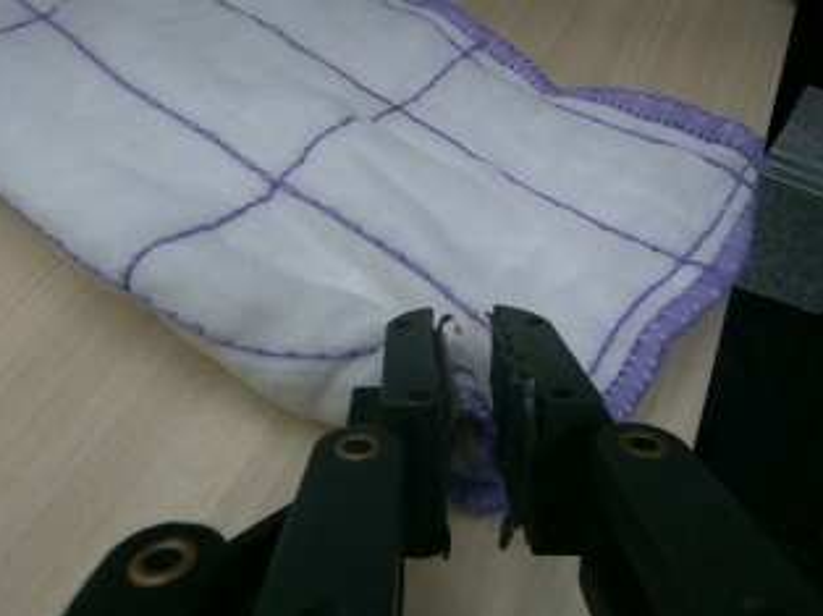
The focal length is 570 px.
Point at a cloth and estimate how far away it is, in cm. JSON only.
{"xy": [310, 166], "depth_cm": 13.5}
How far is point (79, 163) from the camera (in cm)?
12.7
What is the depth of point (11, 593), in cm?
9.8
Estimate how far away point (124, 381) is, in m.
0.119
